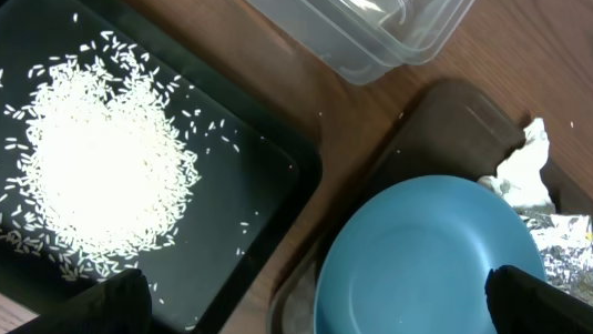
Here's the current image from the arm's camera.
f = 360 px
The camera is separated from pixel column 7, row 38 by 0.264 m.
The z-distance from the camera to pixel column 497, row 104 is 0.354 m.
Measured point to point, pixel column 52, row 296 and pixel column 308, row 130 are 0.217 m apart.
